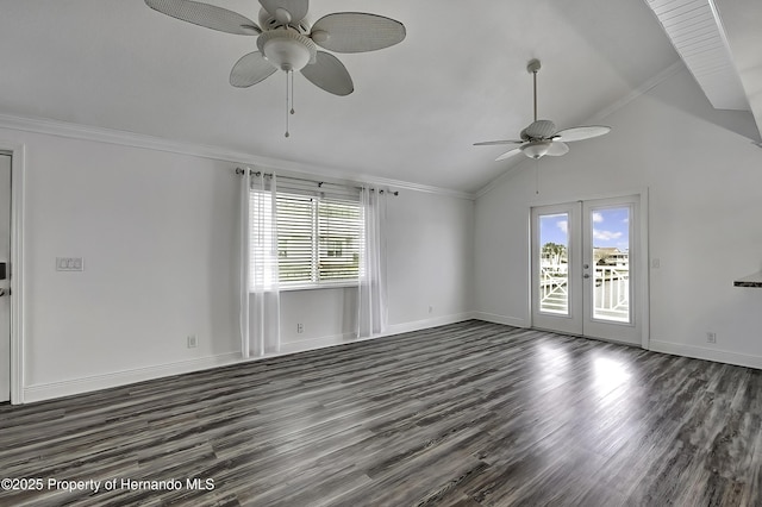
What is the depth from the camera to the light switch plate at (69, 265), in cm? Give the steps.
Edge pixels: (55, 264), (83, 264)
Physical size parallel to the image plane ~ 26.4 cm
Size in the image = 83 - 55 = 28 px
Focal length ~ 350 px
Distance = focal length * physical size / size in the image = 350 * 26.4 / 28 = 330.0 cm
